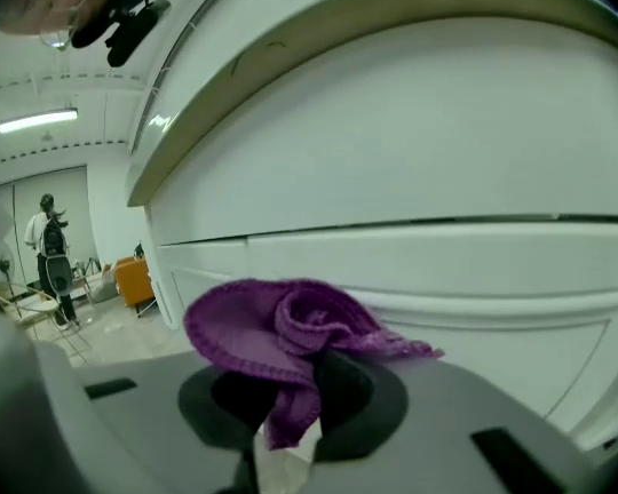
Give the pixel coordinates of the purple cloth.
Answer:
[279,328]

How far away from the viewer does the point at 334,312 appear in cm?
9.2

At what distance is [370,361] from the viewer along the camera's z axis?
6.8 centimetres

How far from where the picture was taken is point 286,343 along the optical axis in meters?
0.083

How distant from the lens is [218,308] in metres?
0.069

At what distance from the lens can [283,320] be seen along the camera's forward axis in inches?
3.23

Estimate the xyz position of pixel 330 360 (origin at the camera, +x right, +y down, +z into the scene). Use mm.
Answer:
(12, 57, 78)

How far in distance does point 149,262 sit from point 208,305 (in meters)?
1.389

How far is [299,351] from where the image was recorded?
0.082 metres

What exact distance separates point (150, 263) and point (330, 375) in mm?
1419

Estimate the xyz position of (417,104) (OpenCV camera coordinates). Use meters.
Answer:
(0.039, -0.050, 0.046)

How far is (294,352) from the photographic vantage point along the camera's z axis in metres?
0.081

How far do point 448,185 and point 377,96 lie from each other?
4.2 cm

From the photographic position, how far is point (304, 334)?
0.083 m
